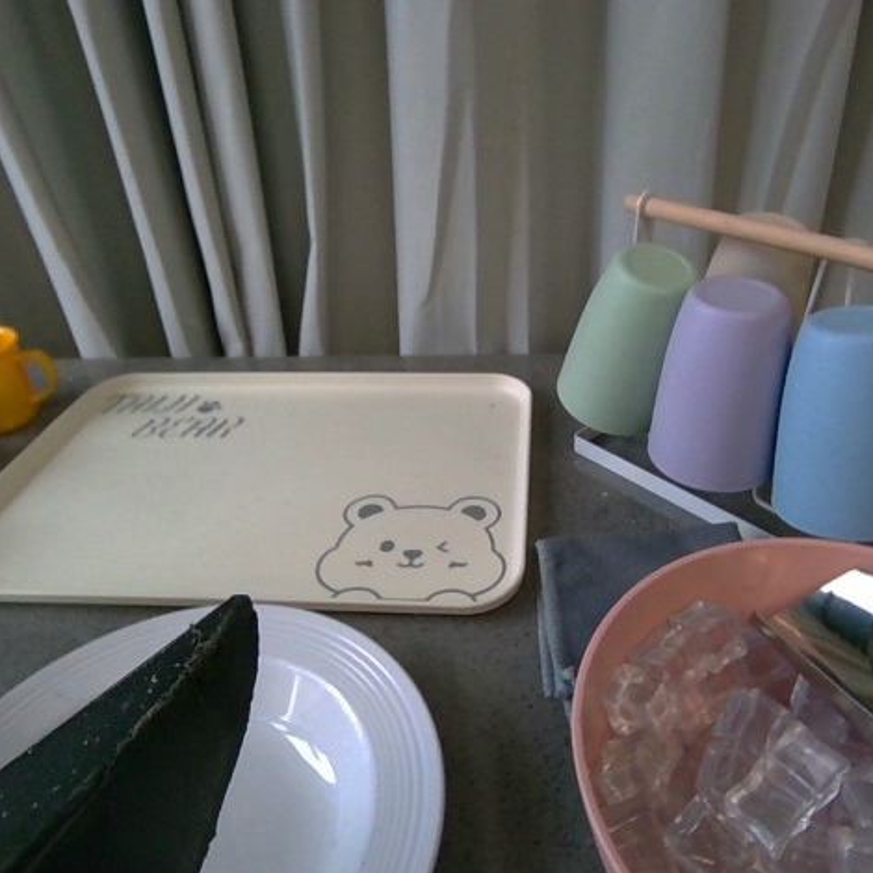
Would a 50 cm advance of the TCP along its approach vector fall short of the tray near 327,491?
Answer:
no
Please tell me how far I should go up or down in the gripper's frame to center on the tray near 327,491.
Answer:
Move the gripper 21.2 cm down.
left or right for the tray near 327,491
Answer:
Left, as far as I can tell.
